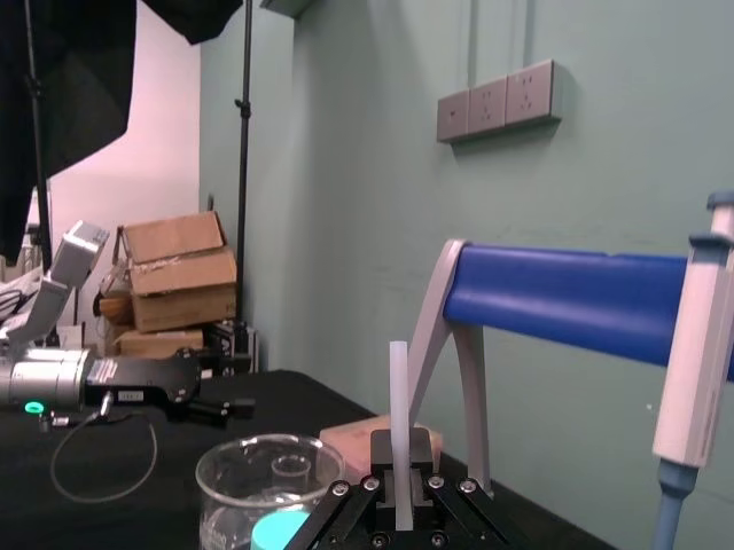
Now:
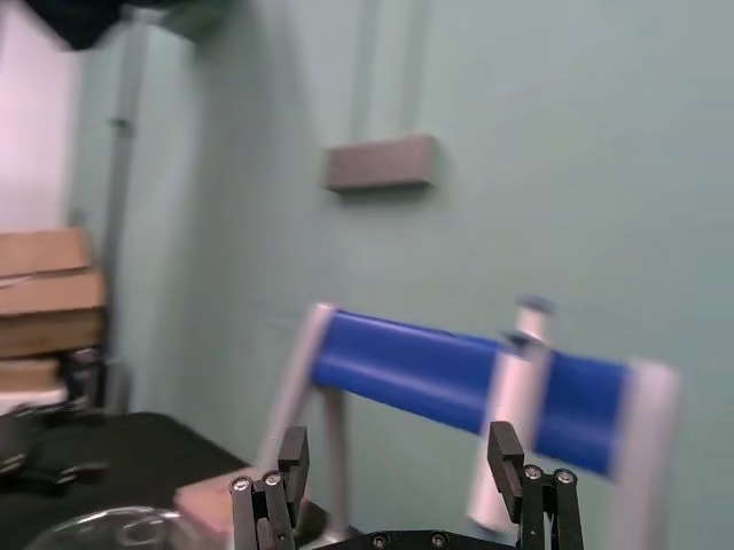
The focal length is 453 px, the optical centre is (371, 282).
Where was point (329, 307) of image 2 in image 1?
[459, 243]
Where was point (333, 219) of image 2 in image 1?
[448, 172]
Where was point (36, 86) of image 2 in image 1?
[168, 89]
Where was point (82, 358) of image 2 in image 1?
[224, 327]
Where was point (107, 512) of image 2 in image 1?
[262, 438]
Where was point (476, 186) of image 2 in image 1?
[613, 112]
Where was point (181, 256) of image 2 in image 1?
[301, 228]
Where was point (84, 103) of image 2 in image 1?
[207, 98]
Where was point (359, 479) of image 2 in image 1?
[490, 438]
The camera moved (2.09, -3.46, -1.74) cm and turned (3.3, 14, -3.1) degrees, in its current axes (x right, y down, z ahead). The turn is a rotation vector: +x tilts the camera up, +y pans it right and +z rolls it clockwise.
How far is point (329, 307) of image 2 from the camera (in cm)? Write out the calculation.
Match in image 1: (459, 243)
Lens distortion: small
Corrected for the turn = (459, 243) rotated by (-3.3, -14, 3.1) degrees = (348, 271)
Parallax in y = 271 − 307 = -36 px
Pixels from centre = 271 − 282 = -11 px
Depth = (focal length × move down − pixels from centre × move ahead) ÷ parallax = (453 × (-3.46) − (-11) × (-1.74)) ÷ (-36) = (-1567.38 − 19.14) ÷ (-36) = -1586.52 ÷ (-36) = 44.1 cm
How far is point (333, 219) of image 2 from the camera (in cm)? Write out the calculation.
Match in image 1: (448, 172)
Lens distortion: small
Corrected for the turn = (448, 172) rotated by (-3.3, -14, 3.1) degrees = (341, 202)
Parallax in y = 202 − 219 = -17 px
Pixels from centre = 202 − 282 = -80 px
Depth = (focal length × move down − pixels from centre × move ahead) ÷ parallax = (453 × (-3.46) − (-80) × (-1.74)) ÷ (-17) = (-1567.38 − 139.2) ÷ (-17) = -1706.58 ÷ (-17) = 100.4 cm
